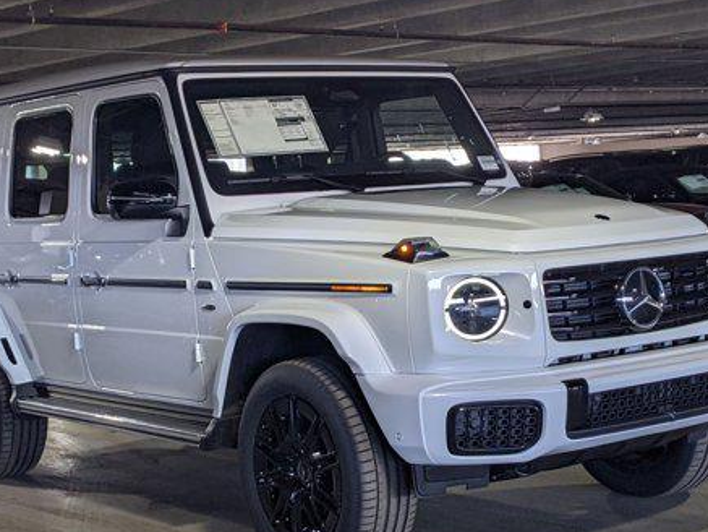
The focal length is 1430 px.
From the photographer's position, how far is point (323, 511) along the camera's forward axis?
5413 mm

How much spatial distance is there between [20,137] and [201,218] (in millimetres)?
1787

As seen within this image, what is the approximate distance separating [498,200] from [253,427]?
4.55ft

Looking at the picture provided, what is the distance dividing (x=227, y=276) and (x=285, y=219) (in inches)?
13.5

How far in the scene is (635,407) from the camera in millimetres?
5260

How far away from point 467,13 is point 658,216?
16160 millimetres

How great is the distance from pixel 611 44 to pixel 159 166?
1745 centimetres

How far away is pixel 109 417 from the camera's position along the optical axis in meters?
6.50

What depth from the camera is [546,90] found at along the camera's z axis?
34358 mm

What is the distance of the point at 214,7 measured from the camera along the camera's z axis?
19.0m

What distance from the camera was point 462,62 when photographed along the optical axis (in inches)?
1022

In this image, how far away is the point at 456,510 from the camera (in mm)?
6576

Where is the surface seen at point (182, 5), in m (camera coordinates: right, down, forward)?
(-2.30, -3.47, 19.23)

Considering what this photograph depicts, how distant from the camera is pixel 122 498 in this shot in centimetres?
718

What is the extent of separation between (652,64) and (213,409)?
83.4ft

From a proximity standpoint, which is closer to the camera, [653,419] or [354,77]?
[653,419]

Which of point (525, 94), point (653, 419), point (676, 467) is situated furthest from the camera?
point (525, 94)

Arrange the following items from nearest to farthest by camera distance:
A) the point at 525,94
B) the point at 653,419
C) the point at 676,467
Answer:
the point at 653,419
the point at 676,467
the point at 525,94

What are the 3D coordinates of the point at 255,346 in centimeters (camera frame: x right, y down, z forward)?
(-40, 32, 577)

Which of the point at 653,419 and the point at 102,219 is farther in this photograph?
the point at 102,219

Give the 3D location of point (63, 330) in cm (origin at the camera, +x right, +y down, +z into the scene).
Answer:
(-140, 31, 691)

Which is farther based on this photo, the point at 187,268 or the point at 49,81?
the point at 49,81

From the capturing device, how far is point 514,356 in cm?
510
